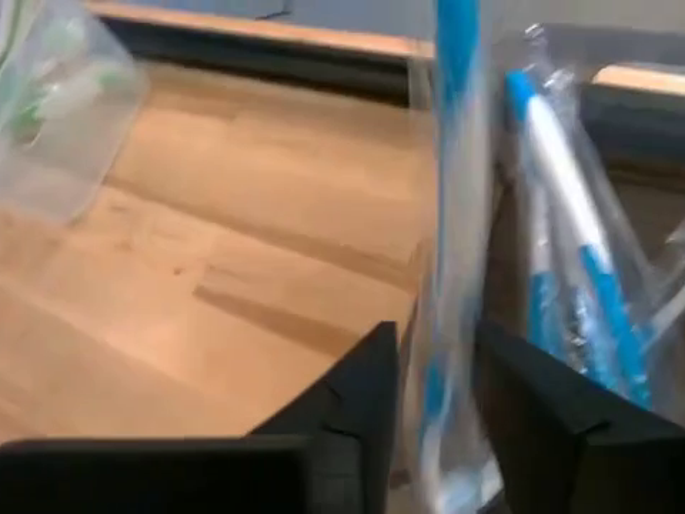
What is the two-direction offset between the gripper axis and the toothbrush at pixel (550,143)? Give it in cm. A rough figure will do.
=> Move 4 cm to the right and 4 cm up.
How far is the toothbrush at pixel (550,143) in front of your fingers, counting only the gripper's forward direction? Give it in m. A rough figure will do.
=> Roughly 0.06 m.
